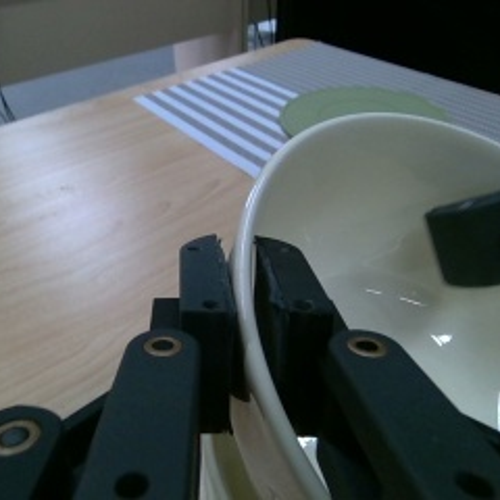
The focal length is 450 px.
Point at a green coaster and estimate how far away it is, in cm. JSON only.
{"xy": [332, 103], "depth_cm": 47.6}
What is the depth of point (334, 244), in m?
0.170
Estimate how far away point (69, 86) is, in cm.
196.8
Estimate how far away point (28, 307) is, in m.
0.284
